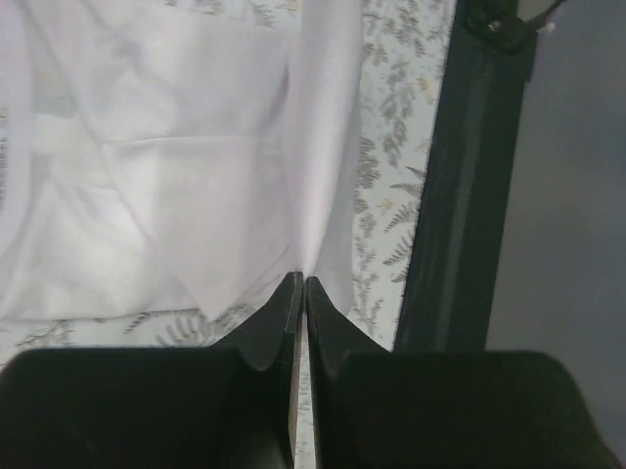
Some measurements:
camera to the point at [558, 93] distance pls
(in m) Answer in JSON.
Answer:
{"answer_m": 0.469}
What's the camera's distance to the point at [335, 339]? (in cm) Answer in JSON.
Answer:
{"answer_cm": 8.5}
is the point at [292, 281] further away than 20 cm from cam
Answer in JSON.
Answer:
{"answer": false}
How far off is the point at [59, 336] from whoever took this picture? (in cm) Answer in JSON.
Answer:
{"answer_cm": 24.6}
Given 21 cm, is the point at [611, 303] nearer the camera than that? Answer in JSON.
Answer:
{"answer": false}
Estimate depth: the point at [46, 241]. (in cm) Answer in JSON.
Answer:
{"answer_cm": 24.3}
